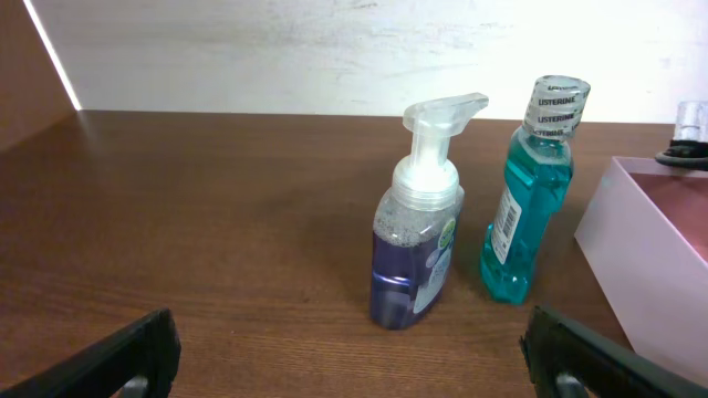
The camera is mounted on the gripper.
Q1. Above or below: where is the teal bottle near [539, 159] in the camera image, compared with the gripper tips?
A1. Above.

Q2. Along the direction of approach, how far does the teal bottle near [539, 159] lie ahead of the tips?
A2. 15.1 cm.

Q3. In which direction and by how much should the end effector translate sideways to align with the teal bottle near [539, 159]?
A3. 12.0 cm right.

